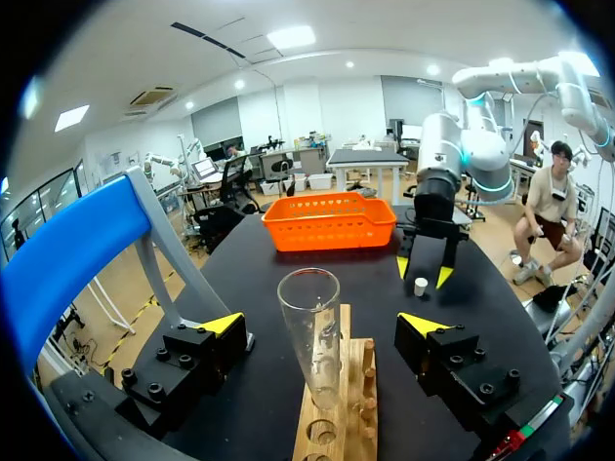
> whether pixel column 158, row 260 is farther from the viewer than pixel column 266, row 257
yes
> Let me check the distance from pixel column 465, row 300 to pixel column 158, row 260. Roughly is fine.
295cm
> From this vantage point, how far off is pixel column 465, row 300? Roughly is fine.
26cm
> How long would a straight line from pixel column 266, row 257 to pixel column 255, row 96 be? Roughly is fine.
552cm
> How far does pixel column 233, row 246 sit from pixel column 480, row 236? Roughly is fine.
237cm
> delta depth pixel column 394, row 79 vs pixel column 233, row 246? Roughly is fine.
328cm
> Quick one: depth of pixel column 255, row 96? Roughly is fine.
446cm
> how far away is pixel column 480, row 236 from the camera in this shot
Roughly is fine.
167cm
